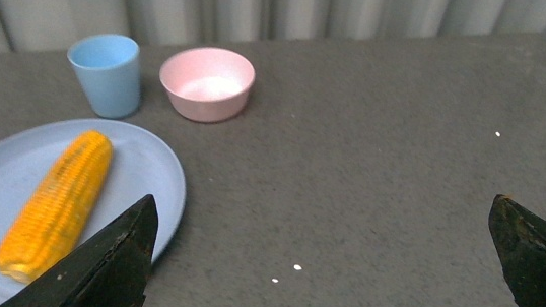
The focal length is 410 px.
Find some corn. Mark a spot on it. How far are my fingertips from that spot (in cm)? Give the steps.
Where the fingertips would meet: pixel (314, 205), depth ~ 10.0 cm
Corn: pixel (44, 234), depth ~ 31.6 cm
Forward = object depth - fingertip depth = 31.6 - 10.0 = 21.6 cm
Right of the fingertips ~ -19.6 cm
Down from the fingertips ~ 7.2 cm
Straight-line distance = sqrt(forward**2 + right**2 + down**2) = sqrt(21.6**2 + (-19.6)**2 + 7.2**2) = 30.0 cm
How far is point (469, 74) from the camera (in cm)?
65.5
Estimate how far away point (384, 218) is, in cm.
41.5
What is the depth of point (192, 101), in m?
0.48
